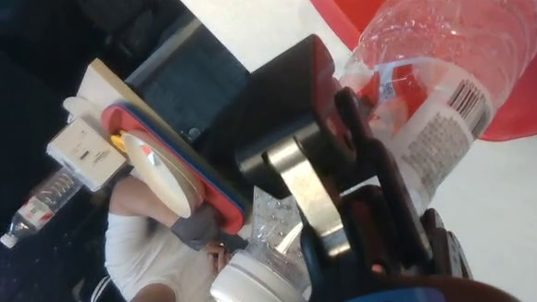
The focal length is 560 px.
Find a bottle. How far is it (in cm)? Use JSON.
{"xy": [54, 193], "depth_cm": 132.5}
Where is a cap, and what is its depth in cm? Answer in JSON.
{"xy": [9, 239], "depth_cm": 130.5}
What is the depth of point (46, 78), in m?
1.255
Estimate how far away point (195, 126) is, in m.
3.037
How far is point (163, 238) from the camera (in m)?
1.870
